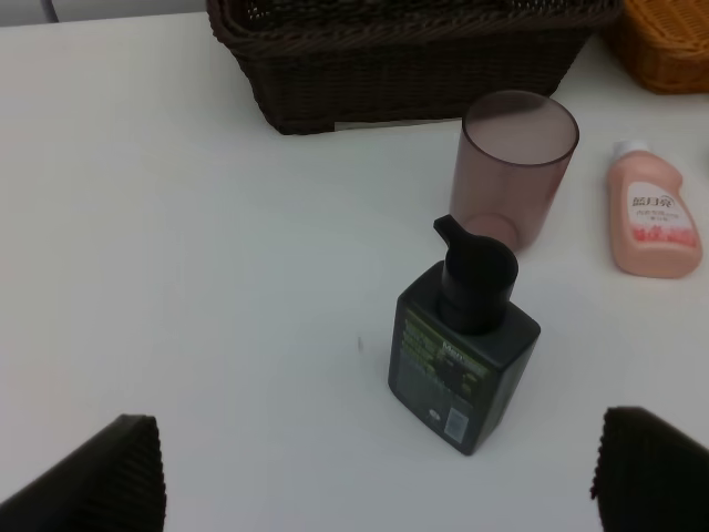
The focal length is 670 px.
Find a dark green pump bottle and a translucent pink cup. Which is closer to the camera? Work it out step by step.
Dark green pump bottle: at (463, 346), depth ≈ 31.7 cm
Translucent pink cup: at (515, 166), depth ≈ 40.7 cm
Depths: 31.7 < 40.7
Answer: dark green pump bottle
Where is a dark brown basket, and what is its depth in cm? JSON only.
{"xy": [410, 67], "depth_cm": 51.4}
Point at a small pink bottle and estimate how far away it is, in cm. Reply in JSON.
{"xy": [654, 213], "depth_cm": 47.0}
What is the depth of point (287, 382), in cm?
42.7
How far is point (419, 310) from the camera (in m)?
0.33
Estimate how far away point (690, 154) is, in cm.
56.9
